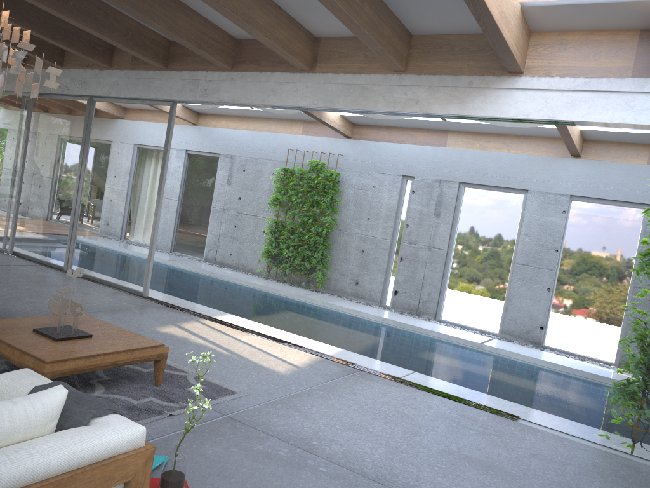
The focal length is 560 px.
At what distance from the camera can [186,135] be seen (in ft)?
43.7

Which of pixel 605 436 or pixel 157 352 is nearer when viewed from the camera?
pixel 157 352

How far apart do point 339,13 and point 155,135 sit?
161 inches

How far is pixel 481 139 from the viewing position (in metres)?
9.77

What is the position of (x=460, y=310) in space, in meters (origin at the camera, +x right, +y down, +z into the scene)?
(2.36, 1.16, 9.81)

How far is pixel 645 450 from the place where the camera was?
4921 millimetres

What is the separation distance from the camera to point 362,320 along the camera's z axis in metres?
9.24

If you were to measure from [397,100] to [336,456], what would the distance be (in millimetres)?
3629

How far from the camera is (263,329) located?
23.3 feet

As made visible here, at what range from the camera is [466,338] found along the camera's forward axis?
8.73 m

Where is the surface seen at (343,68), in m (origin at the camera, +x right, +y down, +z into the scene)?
(0.20, -1.91, 6.15)

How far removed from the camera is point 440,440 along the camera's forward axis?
4357 mm

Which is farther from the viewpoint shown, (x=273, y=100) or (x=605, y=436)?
(x=273, y=100)

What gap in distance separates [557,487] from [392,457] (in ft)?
3.75

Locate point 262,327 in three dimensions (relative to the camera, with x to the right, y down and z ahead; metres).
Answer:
(-0.80, 1.07, 7.22)

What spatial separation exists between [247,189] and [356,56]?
6.61 metres

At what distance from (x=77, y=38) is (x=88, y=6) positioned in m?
1.35

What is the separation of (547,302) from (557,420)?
3.94 m

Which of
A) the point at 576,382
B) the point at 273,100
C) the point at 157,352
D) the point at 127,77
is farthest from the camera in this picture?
the point at 127,77

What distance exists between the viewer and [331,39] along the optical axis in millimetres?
6247

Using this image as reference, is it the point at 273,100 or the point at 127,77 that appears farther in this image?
the point at 127,77

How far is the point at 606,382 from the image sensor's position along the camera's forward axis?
25.1 feet

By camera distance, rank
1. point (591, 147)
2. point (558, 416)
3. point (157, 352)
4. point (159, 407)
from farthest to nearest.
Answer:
point (591, 147) → point (558, 416) → point (157, 352) → point (159, 407)
